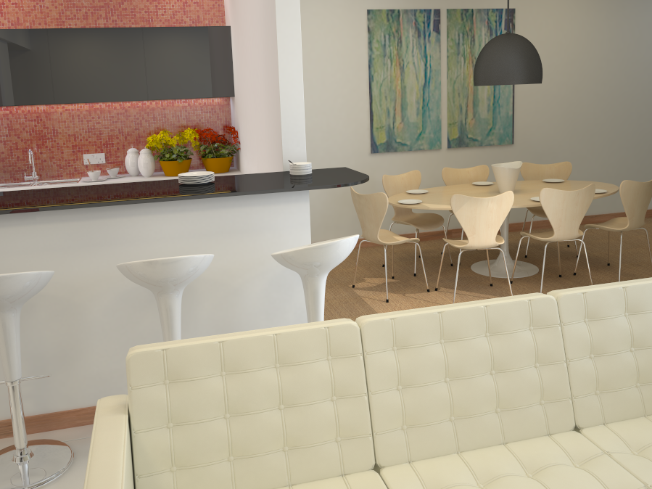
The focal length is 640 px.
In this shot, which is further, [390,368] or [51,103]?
[51,103]

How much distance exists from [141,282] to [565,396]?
1.85m

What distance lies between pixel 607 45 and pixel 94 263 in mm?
6512

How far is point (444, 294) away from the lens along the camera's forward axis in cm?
543

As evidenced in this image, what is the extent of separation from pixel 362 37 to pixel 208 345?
5172mm

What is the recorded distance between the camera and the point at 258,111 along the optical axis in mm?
4833

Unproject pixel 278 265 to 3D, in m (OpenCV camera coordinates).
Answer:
(-0.27, 0.12, 3.62)

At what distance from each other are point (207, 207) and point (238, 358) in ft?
4.76

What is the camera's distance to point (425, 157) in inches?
279

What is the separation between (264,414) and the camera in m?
2.16

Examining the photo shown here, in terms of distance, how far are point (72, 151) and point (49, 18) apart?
1.25 meters

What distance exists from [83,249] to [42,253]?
0.20 meters

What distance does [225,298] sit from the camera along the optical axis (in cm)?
358

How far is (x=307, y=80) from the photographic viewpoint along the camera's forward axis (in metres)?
6.53

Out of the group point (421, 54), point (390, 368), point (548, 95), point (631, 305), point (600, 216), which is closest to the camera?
point (390, 368)

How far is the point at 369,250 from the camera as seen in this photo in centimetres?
696

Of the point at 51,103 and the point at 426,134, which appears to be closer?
the point at 51,103

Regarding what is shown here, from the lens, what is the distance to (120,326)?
345 centimetres

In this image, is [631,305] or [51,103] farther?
[51,103]

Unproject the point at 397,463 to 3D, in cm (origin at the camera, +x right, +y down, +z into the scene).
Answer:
(24, 75, 226)

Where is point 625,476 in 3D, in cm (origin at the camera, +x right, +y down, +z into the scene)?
(97, 75, 217)

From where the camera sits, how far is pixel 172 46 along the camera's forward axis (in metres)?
5.78

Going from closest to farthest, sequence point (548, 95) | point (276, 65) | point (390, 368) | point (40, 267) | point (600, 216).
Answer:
1. point (390, 368)
2. point (40, 267)
3. point (276, 65)
4. point (548, 95)
5. point (600, 216)
